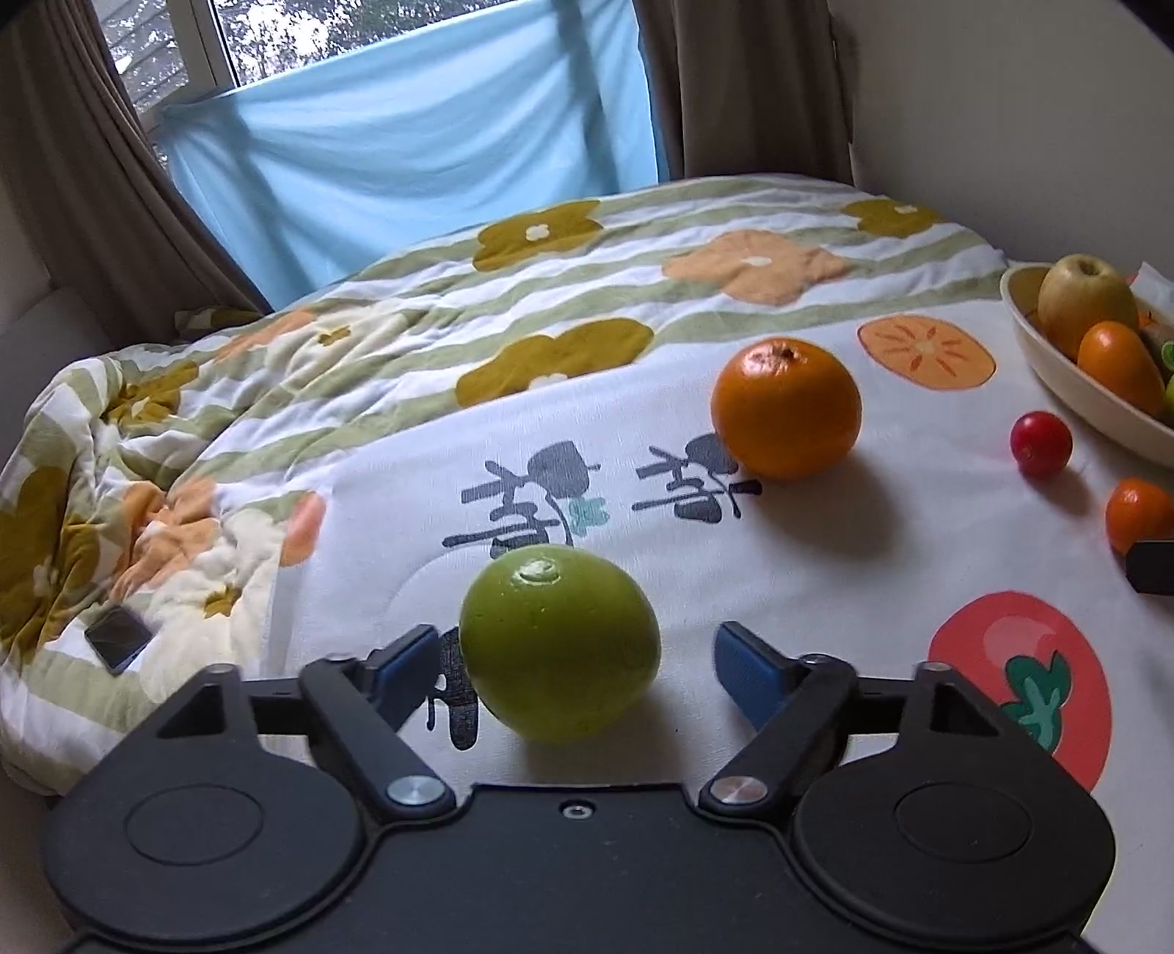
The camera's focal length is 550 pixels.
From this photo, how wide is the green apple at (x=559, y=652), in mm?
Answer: 52 mm
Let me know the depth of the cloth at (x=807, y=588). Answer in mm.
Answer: 176 mm
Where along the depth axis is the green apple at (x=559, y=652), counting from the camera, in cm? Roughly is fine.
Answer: 12 cm
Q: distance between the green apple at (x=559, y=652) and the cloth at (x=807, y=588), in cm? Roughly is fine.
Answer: 10 cm
